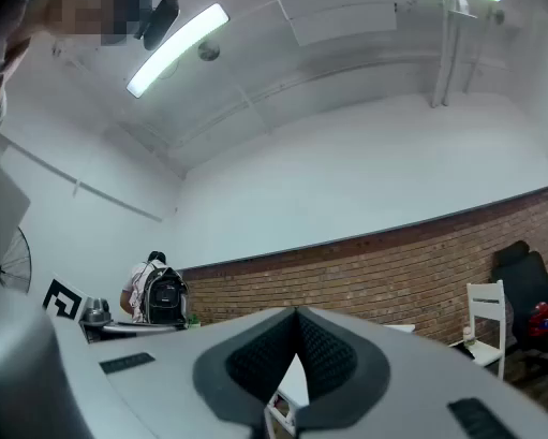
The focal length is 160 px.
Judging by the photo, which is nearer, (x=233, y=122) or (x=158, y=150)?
(x=233, y=122)

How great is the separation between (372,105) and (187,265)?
3093 mm

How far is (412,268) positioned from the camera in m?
0.969

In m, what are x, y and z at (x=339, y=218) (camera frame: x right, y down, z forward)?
(0.550, -0.013, 1.287)

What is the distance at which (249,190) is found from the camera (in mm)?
1886

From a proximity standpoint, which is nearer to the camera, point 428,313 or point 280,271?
point 428,313

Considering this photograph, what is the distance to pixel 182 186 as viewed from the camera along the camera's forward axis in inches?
107.76

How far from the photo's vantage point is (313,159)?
5.351 feet

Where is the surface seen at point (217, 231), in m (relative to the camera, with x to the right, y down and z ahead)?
(-0.677, 0.135, 1.902)

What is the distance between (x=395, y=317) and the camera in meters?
0.904

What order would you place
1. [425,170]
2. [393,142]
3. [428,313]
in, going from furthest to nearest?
1. [393,142]
2. [425,170]
3. [428,313]

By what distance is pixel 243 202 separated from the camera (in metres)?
1.857

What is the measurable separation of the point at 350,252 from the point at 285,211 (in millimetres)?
707

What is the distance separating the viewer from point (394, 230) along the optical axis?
3.763 ft

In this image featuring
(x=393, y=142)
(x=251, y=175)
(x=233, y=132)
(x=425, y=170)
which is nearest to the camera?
(x=425, y=170)

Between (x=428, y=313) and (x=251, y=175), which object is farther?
(x=251, y=175)

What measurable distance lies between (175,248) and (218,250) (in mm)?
921

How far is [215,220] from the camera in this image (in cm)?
198.4

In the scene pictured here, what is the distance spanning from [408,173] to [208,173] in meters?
2.596

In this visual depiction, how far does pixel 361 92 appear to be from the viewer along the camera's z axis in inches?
61.24

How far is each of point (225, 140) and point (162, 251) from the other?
1.846m

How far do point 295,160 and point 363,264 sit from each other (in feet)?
4.201

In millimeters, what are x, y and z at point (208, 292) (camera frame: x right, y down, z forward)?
(-816, 871, 1829)
